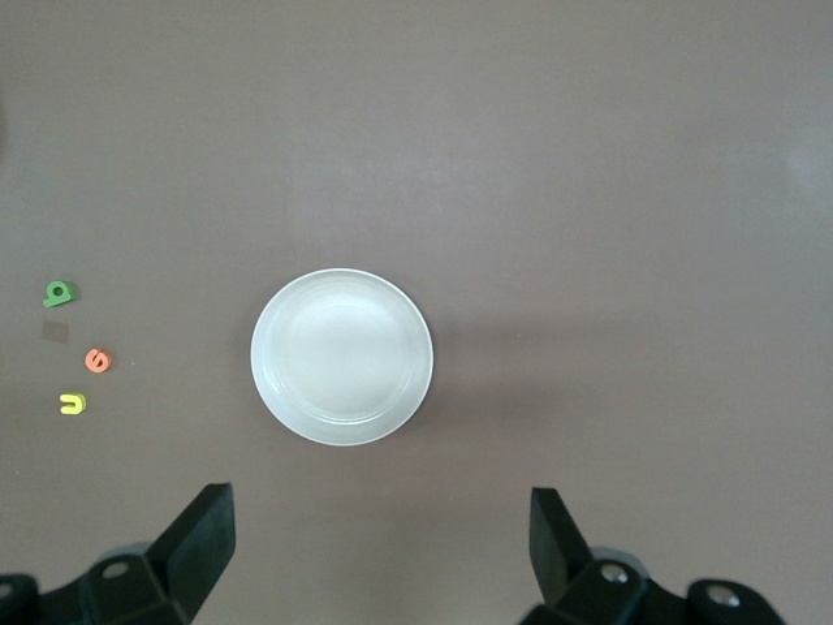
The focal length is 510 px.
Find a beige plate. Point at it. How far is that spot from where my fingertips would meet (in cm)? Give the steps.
Where the fingertips would meet: pixel (386, 498), depth ≈ 16.4 cm
Beige plate: pixel (340, 357), depth ≈ 56.9 cm
Forward = object depth - fingertip depth = 56.9 - 16.4 = 40.5 cm
Right of the fingertips ≈ -7.9 cm
Down from the fingertips ≈ -1.1 cm
Straight-line distance = √(forward² + right² + down²) = √(40.5² + (-7.9)² + (-1.1)²) = 41.3 cm
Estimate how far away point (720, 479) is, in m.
0.59
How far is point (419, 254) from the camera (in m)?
0.56
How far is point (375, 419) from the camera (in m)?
0.57
